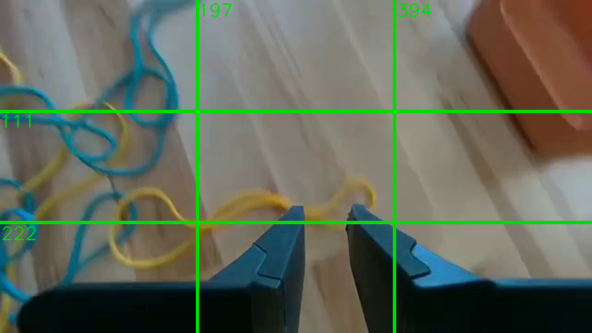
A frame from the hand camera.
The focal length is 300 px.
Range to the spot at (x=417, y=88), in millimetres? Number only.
217
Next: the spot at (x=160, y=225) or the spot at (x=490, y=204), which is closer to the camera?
spot at (x=160, y=225)
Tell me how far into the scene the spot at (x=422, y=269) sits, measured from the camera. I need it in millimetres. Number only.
62
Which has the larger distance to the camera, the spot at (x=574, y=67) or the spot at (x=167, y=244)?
spot at (x=574, y=67)
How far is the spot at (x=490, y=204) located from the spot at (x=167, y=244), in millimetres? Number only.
206
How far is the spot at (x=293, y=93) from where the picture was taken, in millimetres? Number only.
201
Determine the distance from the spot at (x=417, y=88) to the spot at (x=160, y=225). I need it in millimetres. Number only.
192
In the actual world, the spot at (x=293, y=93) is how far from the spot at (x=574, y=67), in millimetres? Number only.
232
